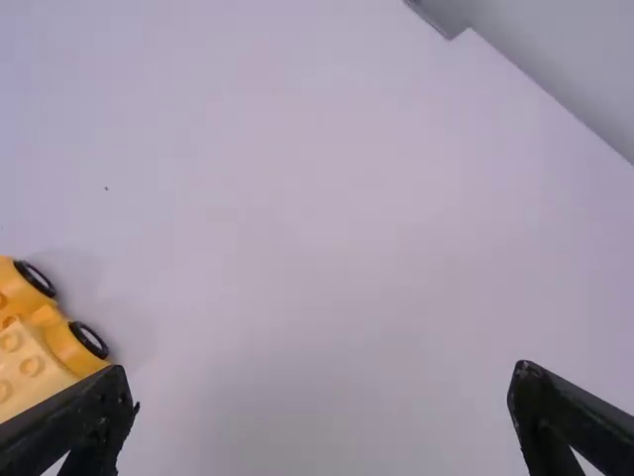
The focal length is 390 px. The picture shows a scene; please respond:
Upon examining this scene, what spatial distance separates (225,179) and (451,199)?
0.555ft

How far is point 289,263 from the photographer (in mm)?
261

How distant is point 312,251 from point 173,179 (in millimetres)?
107

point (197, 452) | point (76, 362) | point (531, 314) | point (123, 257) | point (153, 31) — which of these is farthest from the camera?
point (153, 31)

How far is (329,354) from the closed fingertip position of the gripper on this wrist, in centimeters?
15.6

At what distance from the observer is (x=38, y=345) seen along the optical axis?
0.621 feet

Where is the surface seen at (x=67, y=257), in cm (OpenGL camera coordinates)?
(-15.5, -0.9, -23.9)

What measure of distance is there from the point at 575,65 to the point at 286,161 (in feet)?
0.909

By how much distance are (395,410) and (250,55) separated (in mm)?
283

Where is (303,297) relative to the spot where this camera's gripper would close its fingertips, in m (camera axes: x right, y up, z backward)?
(-0.010, -0.001, -0.160)

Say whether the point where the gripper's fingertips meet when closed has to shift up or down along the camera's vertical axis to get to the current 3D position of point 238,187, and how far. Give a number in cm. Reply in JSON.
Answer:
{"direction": "up", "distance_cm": 7.3}

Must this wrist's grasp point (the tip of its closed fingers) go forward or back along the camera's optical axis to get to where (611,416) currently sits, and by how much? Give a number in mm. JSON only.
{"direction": "back", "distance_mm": 30}

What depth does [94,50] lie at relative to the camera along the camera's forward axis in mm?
288

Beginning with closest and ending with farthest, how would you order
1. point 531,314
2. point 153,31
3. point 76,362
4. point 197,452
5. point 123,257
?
point 76,362
point 197,452
point 123,257
point 531,314
point 153,31

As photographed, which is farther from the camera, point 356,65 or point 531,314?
point 356,65

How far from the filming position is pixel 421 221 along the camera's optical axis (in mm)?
287

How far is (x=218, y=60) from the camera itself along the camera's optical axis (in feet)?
0.994

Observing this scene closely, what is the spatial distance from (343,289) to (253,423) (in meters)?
0.099

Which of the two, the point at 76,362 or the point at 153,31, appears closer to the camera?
the point at 76,362

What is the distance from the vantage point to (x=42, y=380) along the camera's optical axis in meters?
0.184

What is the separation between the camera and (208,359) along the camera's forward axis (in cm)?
23.4

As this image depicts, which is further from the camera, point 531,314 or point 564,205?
point 564,205

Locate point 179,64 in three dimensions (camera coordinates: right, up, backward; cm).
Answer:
(-10.6, 13.6, -29.6)

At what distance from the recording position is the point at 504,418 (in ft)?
0.825

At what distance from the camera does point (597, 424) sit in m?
0.065

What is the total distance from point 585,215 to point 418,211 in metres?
0.146

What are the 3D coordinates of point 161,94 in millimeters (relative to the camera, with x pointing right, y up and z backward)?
(-115, 109, -285)
